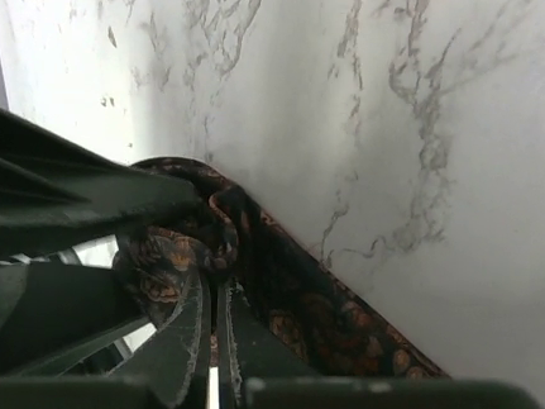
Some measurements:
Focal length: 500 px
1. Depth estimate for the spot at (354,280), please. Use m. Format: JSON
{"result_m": 0.129}
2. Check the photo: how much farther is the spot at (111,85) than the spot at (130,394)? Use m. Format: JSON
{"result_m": 0.206}
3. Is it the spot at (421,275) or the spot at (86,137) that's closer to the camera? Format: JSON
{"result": "spot at (421,275)"}
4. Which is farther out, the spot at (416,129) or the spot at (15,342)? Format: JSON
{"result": "spot at (15,342)"}
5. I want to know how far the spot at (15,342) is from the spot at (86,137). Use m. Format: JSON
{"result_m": 0.181}
